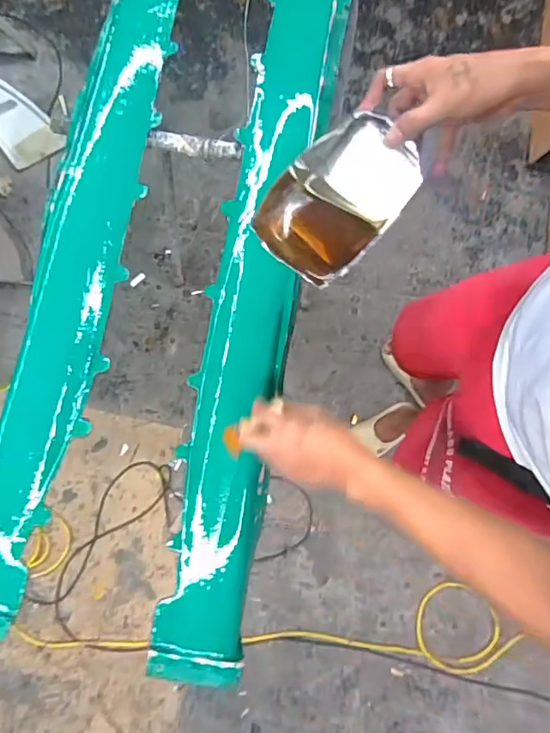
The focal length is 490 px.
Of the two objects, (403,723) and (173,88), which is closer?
(403,723)

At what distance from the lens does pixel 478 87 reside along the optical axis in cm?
42.4

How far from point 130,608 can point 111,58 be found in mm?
1306

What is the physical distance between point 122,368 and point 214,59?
1.055 meters

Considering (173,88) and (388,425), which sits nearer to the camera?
(388,425)

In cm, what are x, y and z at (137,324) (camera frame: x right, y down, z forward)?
(-41.4, -13.3, 149.6)

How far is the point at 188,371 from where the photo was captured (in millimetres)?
1477

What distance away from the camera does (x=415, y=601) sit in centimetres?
140.3

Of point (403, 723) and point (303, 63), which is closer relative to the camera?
point (303, 63)

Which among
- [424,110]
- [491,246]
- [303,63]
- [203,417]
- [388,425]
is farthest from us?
[491,246]

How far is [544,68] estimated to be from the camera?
0.409 metres

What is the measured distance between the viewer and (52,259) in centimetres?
70.6

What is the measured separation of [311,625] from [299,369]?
2.322 ft

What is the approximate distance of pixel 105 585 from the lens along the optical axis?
4.591 ft

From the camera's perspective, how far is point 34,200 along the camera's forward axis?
1542 millimetres

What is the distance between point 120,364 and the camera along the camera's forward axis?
1.477 metres

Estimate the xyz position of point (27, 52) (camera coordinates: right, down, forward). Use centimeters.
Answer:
(-84.5, -107.6, 165.3)

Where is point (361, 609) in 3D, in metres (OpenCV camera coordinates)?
(0.240, 0.666, 1.395)

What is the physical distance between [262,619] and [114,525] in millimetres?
483

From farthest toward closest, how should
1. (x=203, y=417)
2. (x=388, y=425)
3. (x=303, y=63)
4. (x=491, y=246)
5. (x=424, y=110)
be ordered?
(x=491, y=246) → (x=388, y=425) → (x=303, y=63) → (x=203, y=417) → (x=424, y=110)

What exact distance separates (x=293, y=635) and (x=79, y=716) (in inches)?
23.61

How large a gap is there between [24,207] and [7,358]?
0.480 metres

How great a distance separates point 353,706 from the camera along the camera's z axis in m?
1.369
